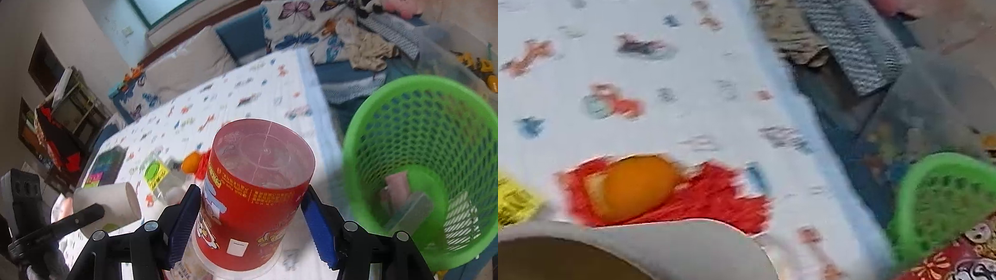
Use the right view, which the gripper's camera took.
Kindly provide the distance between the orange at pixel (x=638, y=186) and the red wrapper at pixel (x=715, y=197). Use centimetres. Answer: ~4.2 cm
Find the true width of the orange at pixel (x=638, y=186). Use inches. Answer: ~1.2 in
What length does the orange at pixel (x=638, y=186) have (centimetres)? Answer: ~4.8 cm
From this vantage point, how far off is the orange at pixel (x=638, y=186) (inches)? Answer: ~10.3 in
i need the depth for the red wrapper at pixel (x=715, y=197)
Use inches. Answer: ~11.0 in
